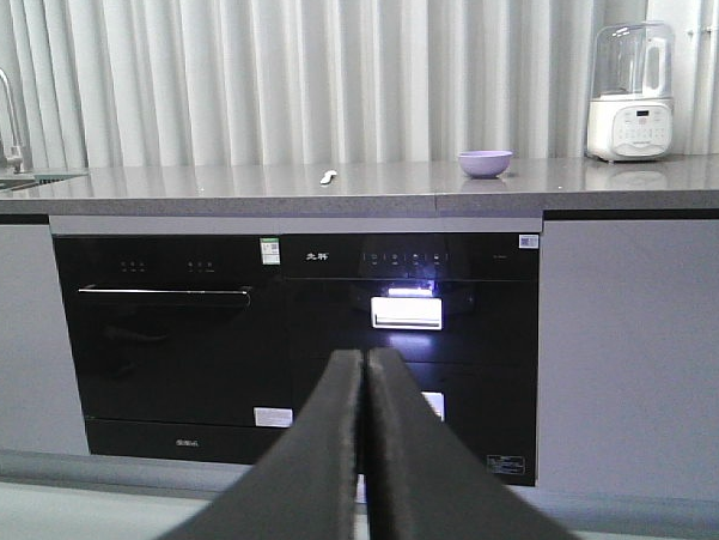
**does the spot at pixel (237, 526) exceed 10 centimetres in distance from the camera**
no

**Identify whichever of the spot at pixel (492, 240) and the spot at pixel (434, 78) lies farther from the camera.**
spot at pixel (434, 78)

**is the camera less than 300 centimetres away from the spot at pixel (509, 25)**
yes

**Estimate how far the spot at pixel (193, 210) lies from the spot at pixel (492, 240) in the physical scene. Give it in cm. Roughly is fine. Digits only.**
69

